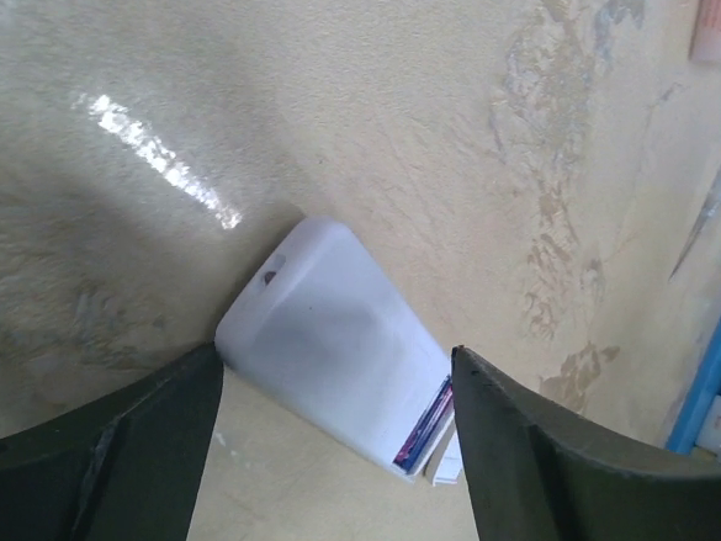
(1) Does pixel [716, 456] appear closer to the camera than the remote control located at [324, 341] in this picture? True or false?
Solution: False
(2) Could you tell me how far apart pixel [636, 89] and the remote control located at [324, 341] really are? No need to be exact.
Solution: I get 253mm.
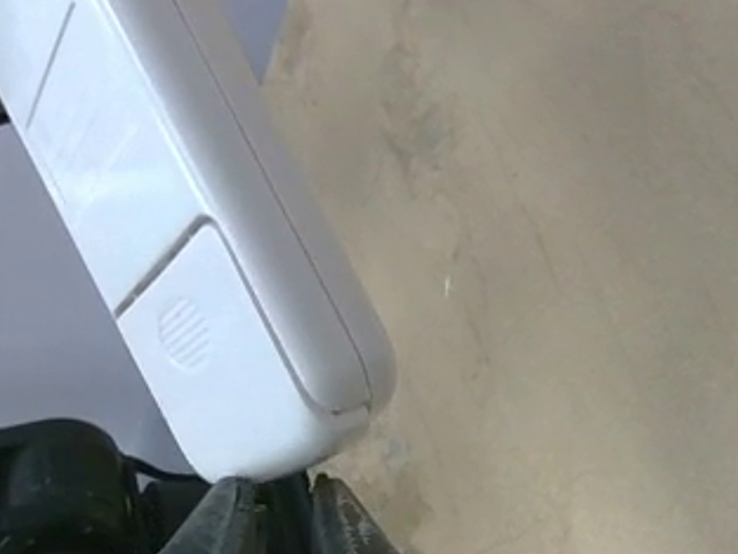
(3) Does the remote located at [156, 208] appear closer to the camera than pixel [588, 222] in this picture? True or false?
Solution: True
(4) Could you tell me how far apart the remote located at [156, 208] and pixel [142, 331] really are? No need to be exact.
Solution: I get 27mm.
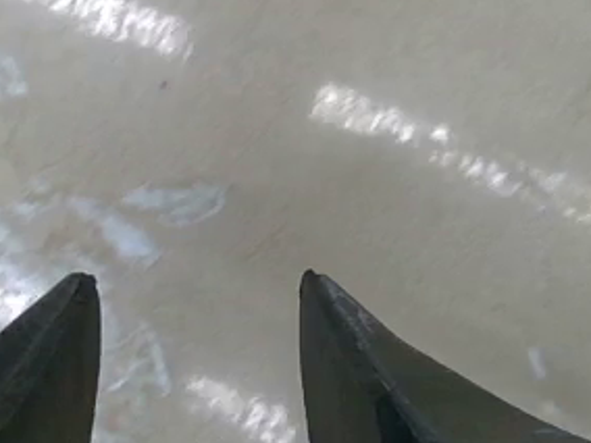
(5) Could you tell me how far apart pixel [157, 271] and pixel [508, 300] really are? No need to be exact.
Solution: I get 107mm.
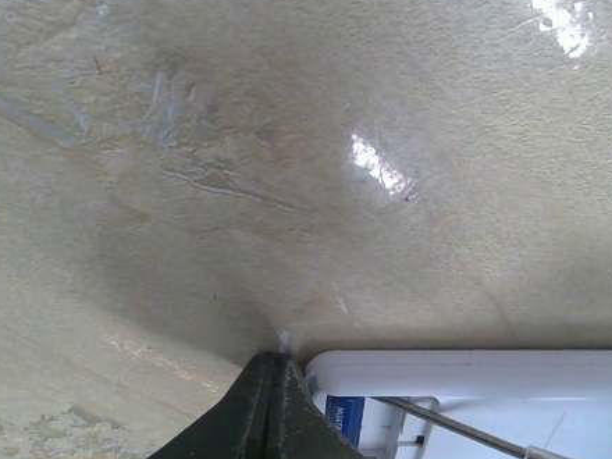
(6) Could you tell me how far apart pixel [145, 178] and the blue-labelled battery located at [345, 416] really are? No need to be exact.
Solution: I get 81mm.
